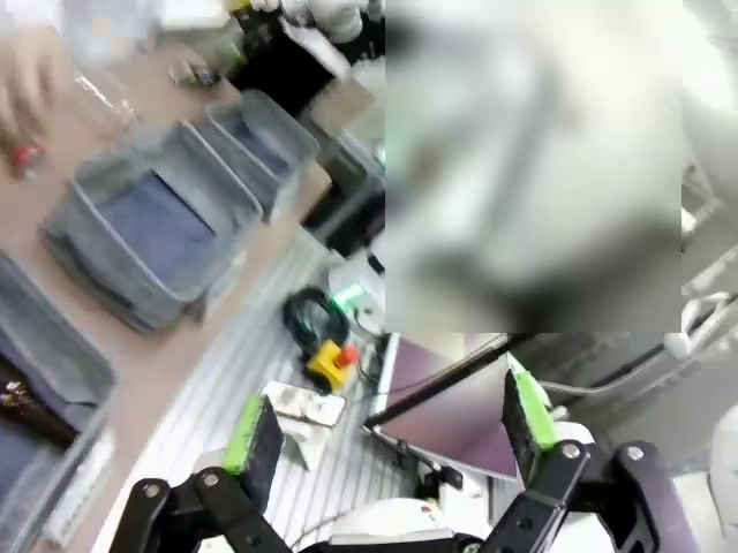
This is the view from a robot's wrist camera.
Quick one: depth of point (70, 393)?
about 35.5 centimetres

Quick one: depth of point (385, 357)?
about 99.6 centimetres

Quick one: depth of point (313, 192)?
about 99.3 centimetres

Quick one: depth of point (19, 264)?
about 31.6 centimetres

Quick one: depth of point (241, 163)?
about 73.3 centimetres

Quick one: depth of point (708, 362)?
about 214.1 centimetres

